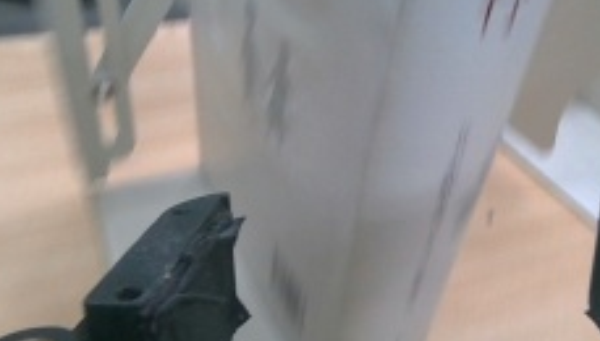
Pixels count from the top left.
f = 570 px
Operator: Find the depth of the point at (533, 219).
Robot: 27.5 centimeters
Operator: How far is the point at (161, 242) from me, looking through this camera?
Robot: 8.5 centimeters
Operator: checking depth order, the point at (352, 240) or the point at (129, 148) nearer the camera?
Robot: The point at (352, 240)
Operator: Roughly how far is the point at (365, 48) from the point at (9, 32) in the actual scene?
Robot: 166.0 centimeters
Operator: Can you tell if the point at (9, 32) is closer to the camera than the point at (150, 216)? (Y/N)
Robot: N
